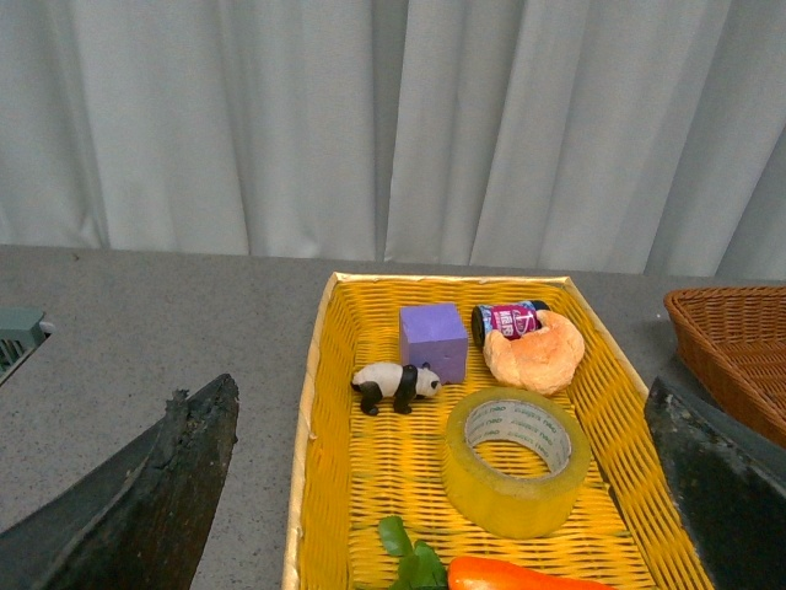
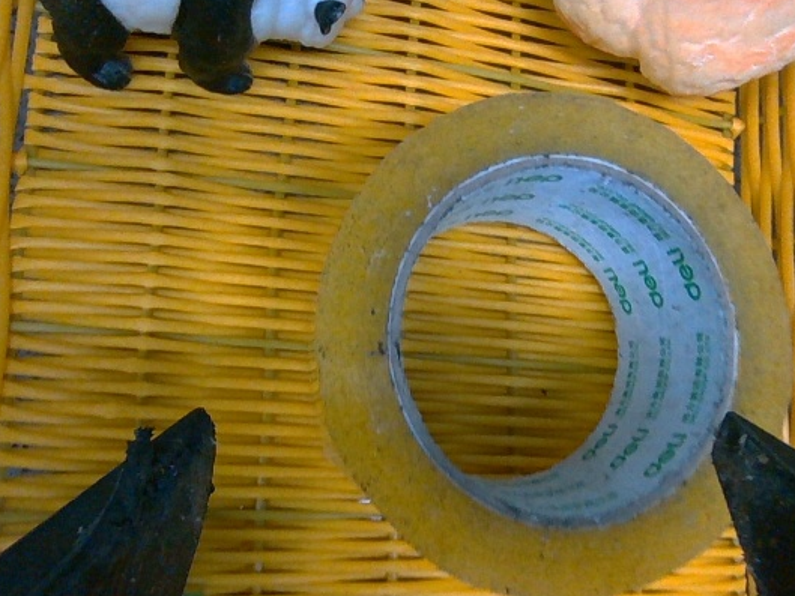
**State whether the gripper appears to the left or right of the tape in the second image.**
Left.

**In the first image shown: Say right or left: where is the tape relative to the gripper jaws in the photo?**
Right.

